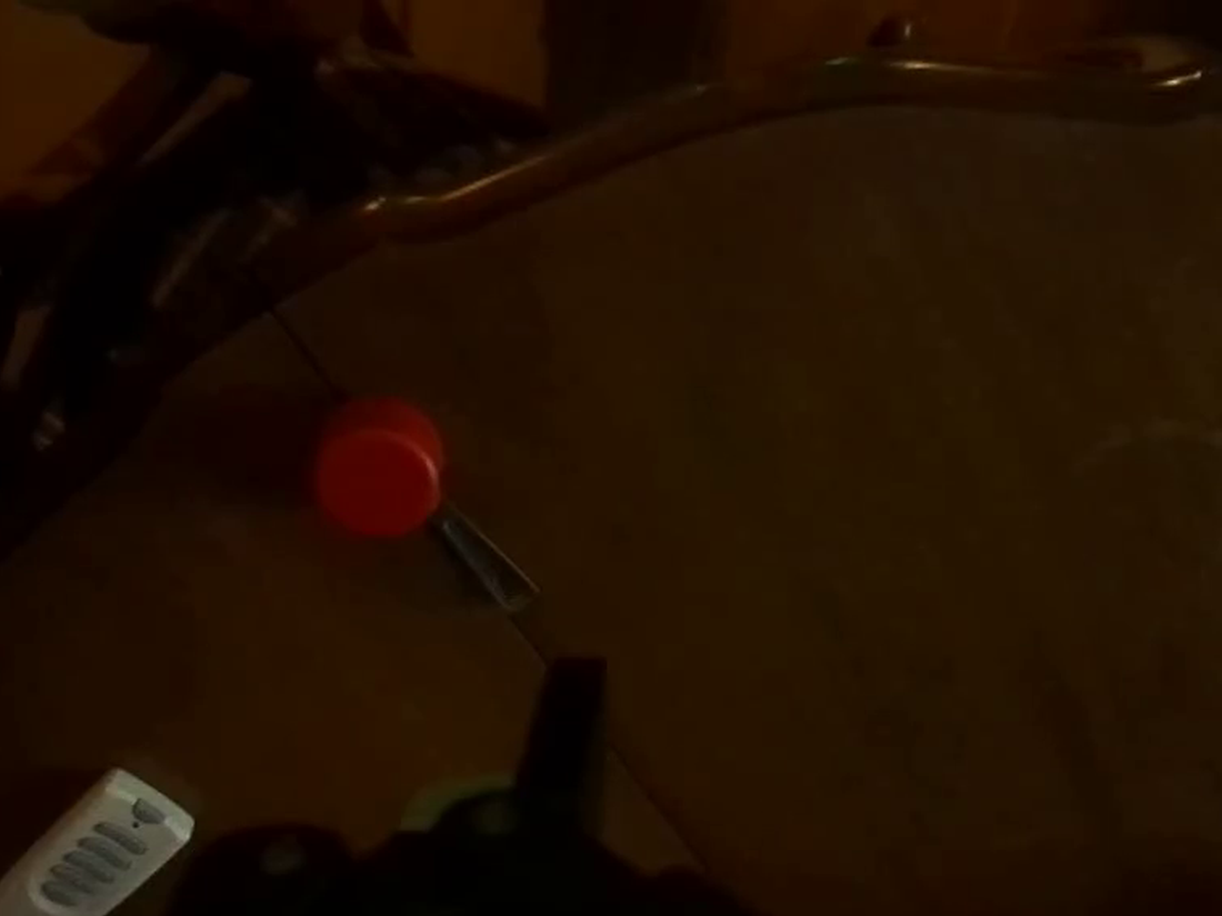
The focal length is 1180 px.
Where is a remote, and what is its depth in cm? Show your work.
Pixel: (123, 831)
Endpoints: (38, 840), (106, 912)
Size in pixels = sqrt((106 - 38)^2 + (912 - 840)^2) = 99 px
Real size ≈ 4.9 cm
Depth = focal length * real size / size in pixels = 1180 * 4.9 / 99 = 58.4 cm
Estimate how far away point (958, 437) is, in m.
0.559
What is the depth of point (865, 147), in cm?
49.2
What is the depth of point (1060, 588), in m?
0.605
